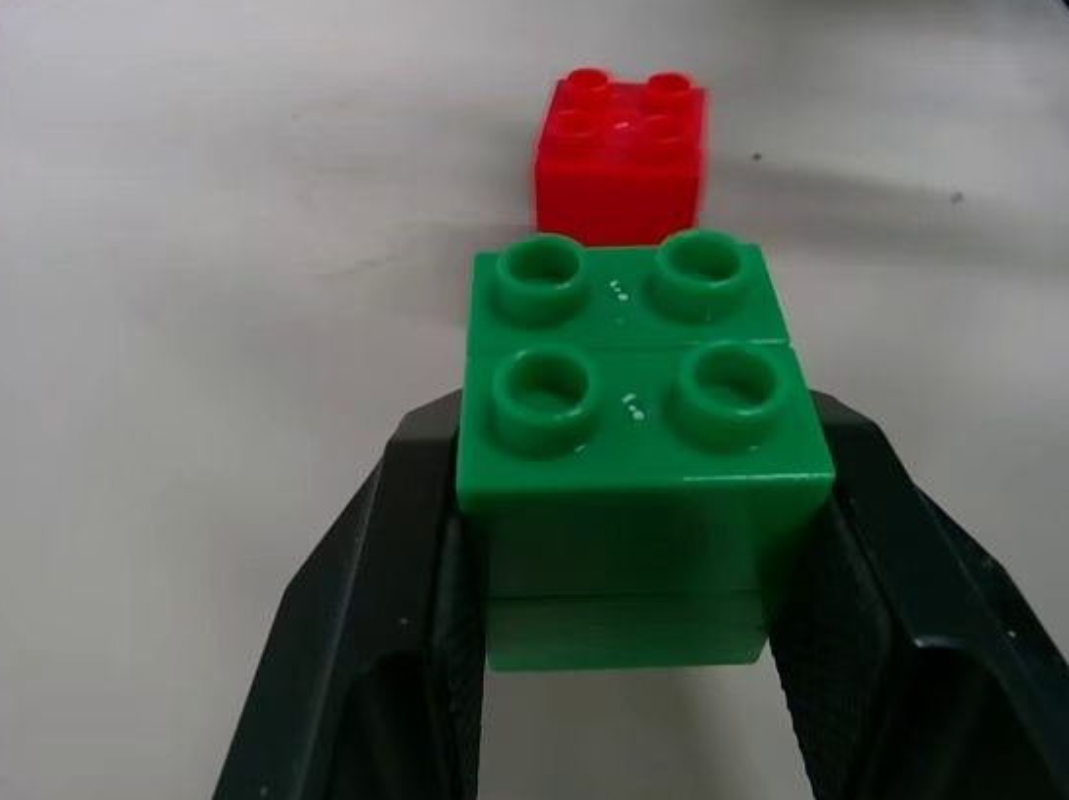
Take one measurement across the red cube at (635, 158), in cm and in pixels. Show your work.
Real size ≈ 3.1 cm
Opposite edges: (537, 155), (703, 161)
Size in pixels = √((703 - 537)² + (161 - 155)²) = 166 px
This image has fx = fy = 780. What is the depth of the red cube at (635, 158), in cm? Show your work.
Depth = focal length · real size / size in pixels = 780 · 3.1 / 166 = 14.6 cm
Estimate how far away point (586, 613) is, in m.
0.08
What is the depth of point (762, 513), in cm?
6.8
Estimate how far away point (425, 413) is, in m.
0.09
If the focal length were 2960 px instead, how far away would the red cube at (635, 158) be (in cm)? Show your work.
Depth = focal length · real size / size in pixels = 2960 · 3.1 / 166 = 55.3 cm
